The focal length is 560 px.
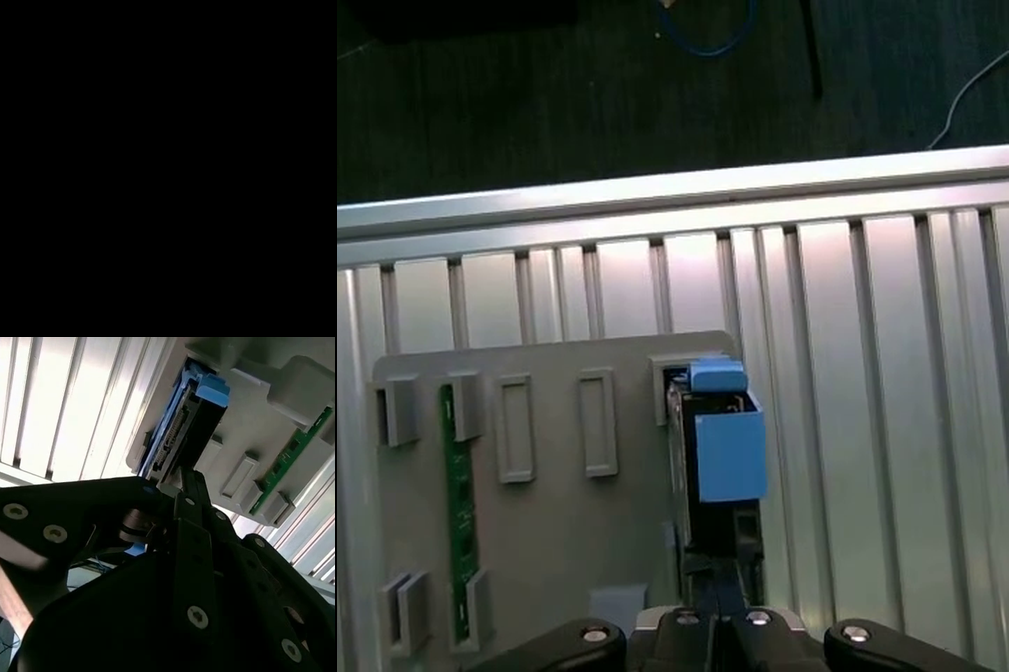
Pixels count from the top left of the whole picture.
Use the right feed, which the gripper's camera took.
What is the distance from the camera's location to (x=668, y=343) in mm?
317

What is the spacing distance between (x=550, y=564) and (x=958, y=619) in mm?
239

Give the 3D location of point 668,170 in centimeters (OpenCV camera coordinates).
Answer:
(-1.0, -34.6, 115.8)

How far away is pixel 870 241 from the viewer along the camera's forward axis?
1.076 ft

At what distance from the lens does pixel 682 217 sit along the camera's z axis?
1.073 feet

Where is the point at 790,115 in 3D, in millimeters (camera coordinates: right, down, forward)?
(248, -468, 1173)

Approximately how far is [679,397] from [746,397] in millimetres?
21

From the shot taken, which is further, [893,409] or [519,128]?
[519,128]

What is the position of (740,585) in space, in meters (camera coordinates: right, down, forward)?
(0.019, 0.071, 0.155)

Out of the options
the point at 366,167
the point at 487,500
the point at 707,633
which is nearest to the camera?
the point at 707,633

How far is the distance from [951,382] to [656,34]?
1.09m

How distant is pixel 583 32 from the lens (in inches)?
45.84

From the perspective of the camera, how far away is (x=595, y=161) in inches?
45.42

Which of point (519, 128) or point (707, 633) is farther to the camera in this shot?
point (519, 128)

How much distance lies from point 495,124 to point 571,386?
1.01 metres

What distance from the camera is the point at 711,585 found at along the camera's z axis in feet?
0.51

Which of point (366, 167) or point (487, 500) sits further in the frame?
point (366, 167)

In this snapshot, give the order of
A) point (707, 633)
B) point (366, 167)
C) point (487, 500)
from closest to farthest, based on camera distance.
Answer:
point (707, 633) < point (487, 500) < point (366, 167)

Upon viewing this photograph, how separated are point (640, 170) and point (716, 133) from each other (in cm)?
18.0

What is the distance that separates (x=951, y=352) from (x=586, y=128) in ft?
3.29

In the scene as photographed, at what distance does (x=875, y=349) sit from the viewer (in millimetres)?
327

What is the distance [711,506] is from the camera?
167 millimetres

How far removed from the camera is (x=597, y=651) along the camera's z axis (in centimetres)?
9.5
